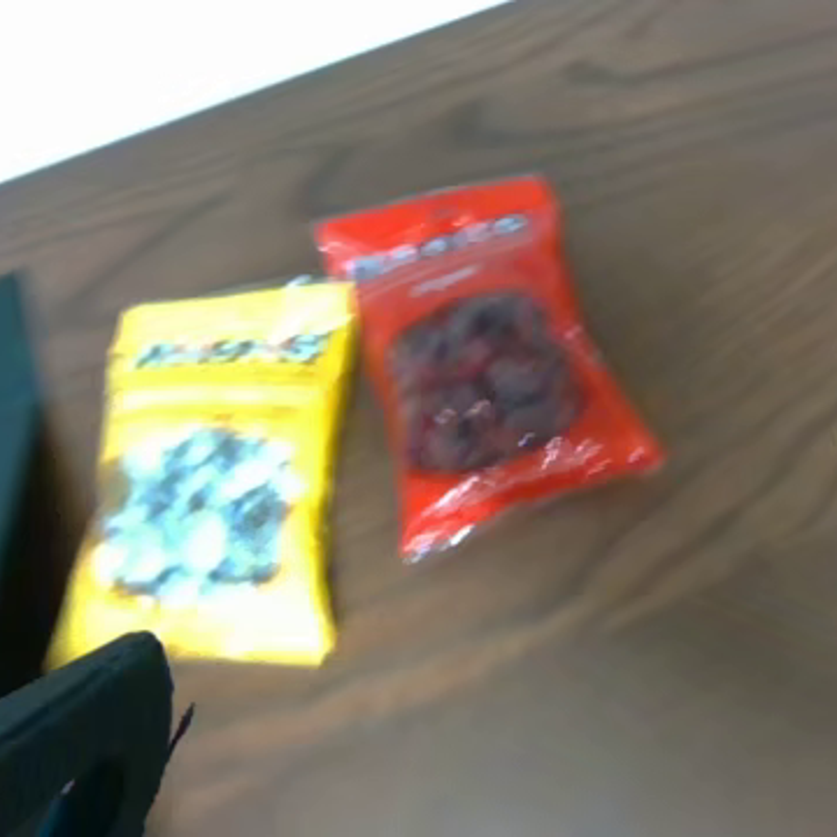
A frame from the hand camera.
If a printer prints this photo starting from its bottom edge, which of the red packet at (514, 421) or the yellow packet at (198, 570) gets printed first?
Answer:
The yellow packet
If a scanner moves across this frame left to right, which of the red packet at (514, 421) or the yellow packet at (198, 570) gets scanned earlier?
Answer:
The yellow packet
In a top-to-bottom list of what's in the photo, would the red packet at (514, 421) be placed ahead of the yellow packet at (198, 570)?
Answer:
Yes
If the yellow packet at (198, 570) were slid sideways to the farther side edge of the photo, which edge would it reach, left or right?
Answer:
Right
